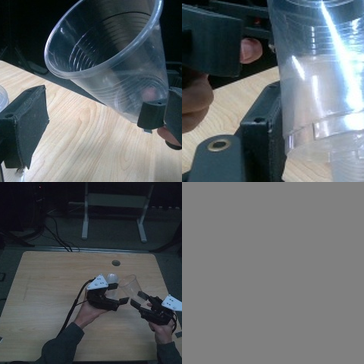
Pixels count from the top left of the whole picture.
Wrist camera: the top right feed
What depth does the camera see point <208, 2> at (centimeters)? Answer in a sentence. It's roughly 18.8 centimetres from the lens.
How far away does the cup seen at <350, 58> sit from the point where this was shot (centimeters)? Tell me briefly. Maybe 6.9 centimetres.
Point <323, 117> or point <211, 37>, farther from camera? Answer in a sentence. Point <211, 37> is more distant.
Which one's nearer, point <326, 47> or point <216, 125>? Answer in a sentence. Point <326, 47> is closer to the camera.
Tell me how far into the scene point <212, 125> sits, measured from the camera. In centimeters, please. Answer in a sentence. The depth is 50.1 centimetres.
Check whether the distance from the camera to point <237, 142> is below 20 centimetres. yes
